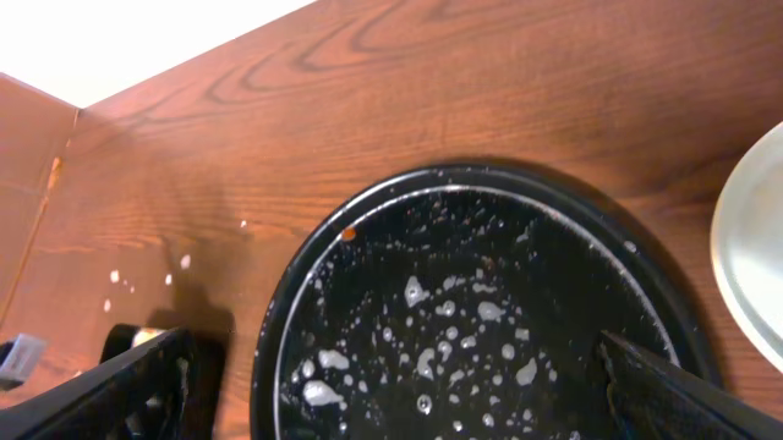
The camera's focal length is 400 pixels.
**Question:** How far forward along the tool axis does the tray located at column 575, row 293 sit relative to the gripper's fingertips (millimeters)?
**Answer:** 160 millimeters from the fingertips.

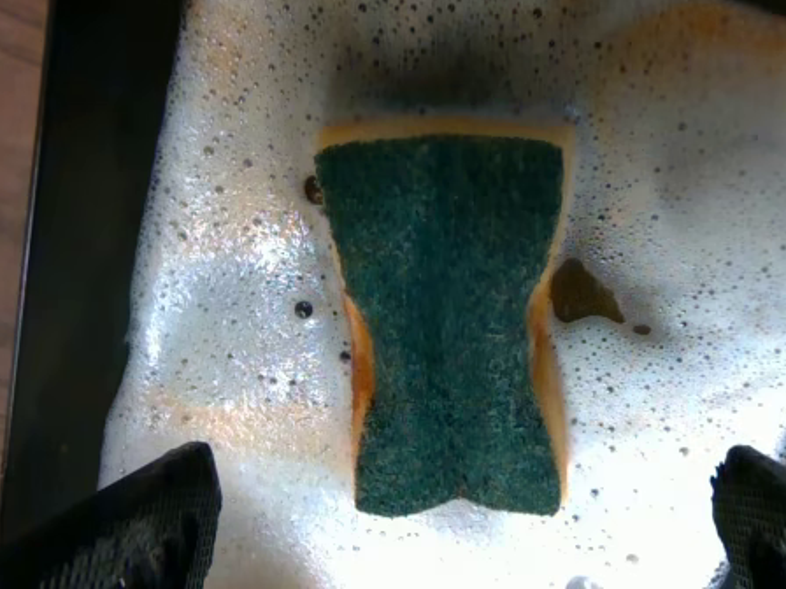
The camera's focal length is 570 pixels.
**Question:** How far forward along the tool axis does the green-topped sponge sit relative to the gripper's fingertips (millimeters)?
**Answer:** 34 millimeters from the fingertips.

